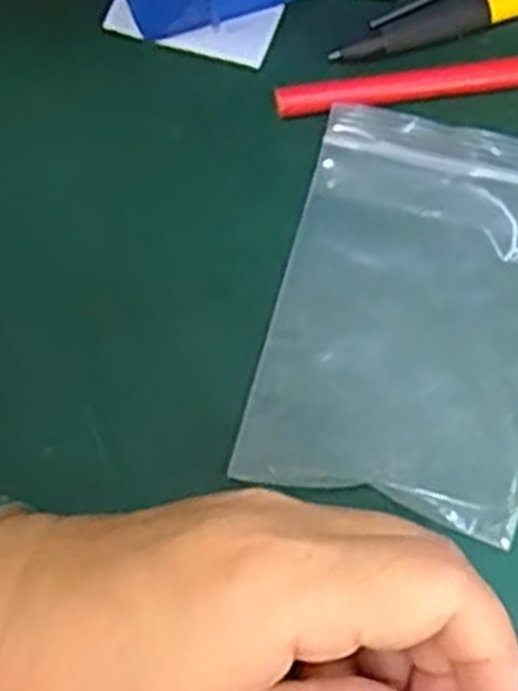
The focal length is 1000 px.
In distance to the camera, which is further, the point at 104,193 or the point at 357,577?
the point at 104,193

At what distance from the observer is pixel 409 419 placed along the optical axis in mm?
274

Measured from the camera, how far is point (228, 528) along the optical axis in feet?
0.679

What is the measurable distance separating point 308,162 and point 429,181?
3.8 centimetres

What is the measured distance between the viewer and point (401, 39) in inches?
12.39

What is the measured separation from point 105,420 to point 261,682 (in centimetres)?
10.4

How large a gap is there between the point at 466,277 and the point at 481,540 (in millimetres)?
78

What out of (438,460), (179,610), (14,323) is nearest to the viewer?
(179,610)

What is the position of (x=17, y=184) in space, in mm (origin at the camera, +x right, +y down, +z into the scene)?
(-75, -50, 319)

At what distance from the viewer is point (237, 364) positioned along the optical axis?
0.934 ft

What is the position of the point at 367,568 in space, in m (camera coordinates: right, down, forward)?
(0.022, 0.046, 0.202)

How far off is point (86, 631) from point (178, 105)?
0.585ft

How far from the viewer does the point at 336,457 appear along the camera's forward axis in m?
0.269

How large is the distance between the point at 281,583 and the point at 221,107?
0.172m

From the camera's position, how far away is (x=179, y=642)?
19.6cm

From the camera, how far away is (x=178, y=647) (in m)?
0.196

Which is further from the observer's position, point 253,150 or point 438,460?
point 253,150

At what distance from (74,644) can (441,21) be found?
222 millimetres

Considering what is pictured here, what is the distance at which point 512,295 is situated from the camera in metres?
0.288

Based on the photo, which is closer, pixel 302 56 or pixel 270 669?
pixel 270 669

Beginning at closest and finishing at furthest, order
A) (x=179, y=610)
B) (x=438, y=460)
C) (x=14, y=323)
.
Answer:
(x=179, y=610)
(x=438, y=460)
(x=14, y=323)

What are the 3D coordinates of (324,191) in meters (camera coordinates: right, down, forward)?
(0.020, -0.047, 0.304)

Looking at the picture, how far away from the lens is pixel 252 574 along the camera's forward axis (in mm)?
199
